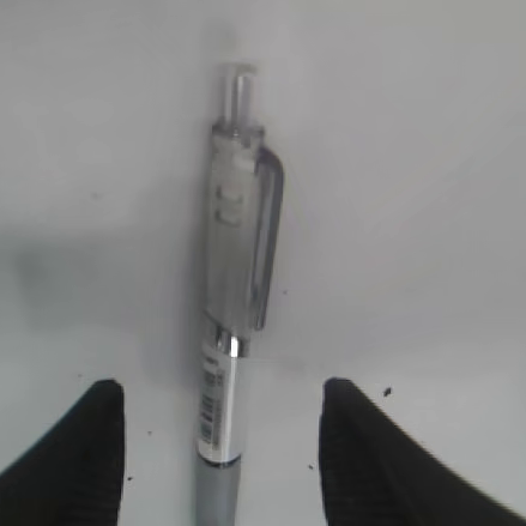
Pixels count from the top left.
Determine the lateral and vertical displacement of the end effector required to align it with the pen at pixel 245,191 in the gripper's own frame. Answer in cm. Answer: 0.4 to the right, 4.5 up
How far ahead along the tool axis is the pen at pixel 245,191 from the TCP (cm)? Digits only. Answer: 1.4
